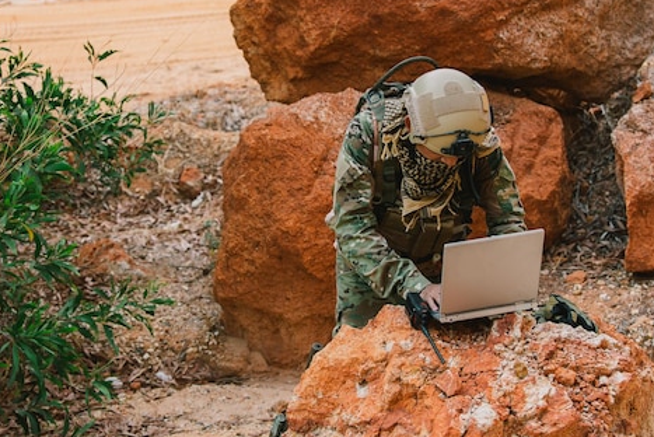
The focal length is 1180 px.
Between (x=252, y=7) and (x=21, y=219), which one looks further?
(x=252, y=7)

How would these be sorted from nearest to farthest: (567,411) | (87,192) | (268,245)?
(567,411)
(268,245)
(87,192)

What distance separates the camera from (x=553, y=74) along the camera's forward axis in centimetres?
605

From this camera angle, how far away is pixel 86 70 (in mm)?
9634

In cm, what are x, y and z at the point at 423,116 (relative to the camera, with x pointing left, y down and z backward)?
(-28, -30, -343)

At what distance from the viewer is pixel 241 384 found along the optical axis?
232 inches

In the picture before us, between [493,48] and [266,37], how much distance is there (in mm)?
1181

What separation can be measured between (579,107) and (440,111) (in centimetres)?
332

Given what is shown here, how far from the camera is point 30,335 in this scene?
4.72 m

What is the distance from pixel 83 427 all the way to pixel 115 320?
0.48m

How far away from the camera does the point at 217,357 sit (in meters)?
6.02

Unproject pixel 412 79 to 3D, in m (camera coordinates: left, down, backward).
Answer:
(-0.42, -0.69, -5.79)

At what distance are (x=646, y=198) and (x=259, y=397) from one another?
6.77 ft

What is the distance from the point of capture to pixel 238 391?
5.75 m

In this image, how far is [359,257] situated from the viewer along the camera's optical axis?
11.9 ft

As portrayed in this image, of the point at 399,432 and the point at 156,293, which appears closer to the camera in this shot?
the point at 399,432

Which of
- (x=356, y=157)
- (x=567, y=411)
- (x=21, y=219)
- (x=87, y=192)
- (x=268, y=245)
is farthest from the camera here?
(x=87, y=192)

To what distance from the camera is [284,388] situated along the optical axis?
5.79 m

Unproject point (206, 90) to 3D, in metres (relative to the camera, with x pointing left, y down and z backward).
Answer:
(0.93, -0.99, -9.04)

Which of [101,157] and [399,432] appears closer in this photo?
[399,432]

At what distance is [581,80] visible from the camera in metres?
6.14

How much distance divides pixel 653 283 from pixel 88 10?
24.1 ft

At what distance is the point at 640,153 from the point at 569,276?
0.72m
